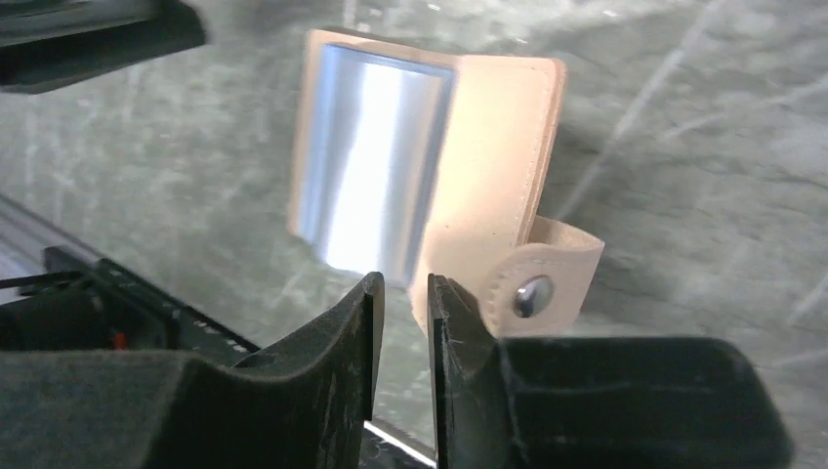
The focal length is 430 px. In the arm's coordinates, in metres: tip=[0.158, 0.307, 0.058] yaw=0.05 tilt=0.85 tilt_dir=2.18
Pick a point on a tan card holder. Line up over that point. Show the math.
Tan card holder: at (490, 142)
Spot straight below the gripper: (463, 258)
Offset right in the image ≈ 0.027 m
Offset up in the image ≈ 0.050 m
Image right, in the arm's axes = (cos(yaw), sin(yaw)) = (cos(0.05), sin(0.05)) = (0.999, 0.050)
Image up, in the arm's axes = (-sin(yaw), cos(yaw)) = (-0.050, 0.999)
Move = offset right · image right + offset up · image up = 0.027 · (0.999, 0.050) + 0.050 · (-0.050, 0.999) = (0.024, 0.051) m
New position = tip + move = (0.158, 0.307) + (0.024, 0.051) = (0.182, 0.358) m
Distance to move = √(0.024² + 0.051²) = 0.056 m
Already lined up (within 0.02 m)? 0.056 ≥ 0.02, so no
